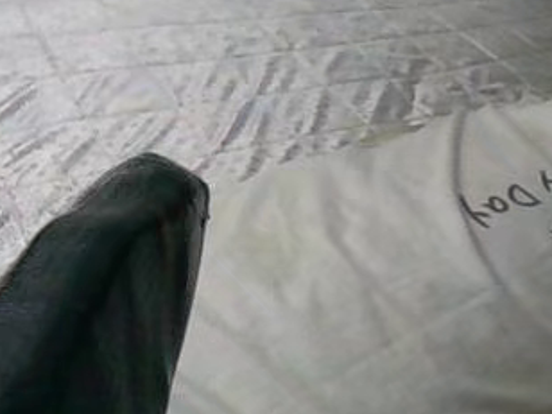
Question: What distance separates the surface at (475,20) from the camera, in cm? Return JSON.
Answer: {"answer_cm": 108.2}

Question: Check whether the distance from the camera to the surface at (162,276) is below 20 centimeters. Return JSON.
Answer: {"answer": true}

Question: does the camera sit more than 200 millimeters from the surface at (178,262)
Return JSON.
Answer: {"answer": false}

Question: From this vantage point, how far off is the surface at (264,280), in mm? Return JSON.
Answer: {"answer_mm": 411}

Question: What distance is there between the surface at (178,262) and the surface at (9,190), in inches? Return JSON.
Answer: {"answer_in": 25.3}

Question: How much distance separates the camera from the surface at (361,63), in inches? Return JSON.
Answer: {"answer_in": 37.0}

